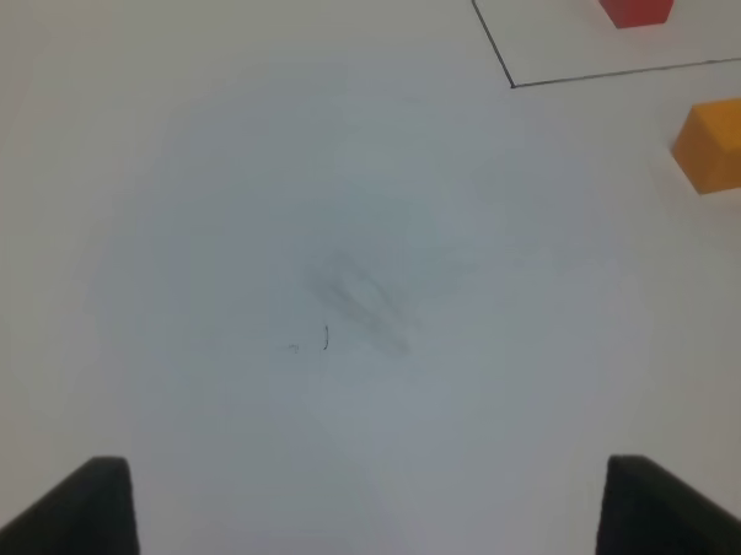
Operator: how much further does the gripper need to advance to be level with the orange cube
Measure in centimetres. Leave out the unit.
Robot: 34.4
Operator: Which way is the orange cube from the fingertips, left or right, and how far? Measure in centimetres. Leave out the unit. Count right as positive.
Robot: 21.0
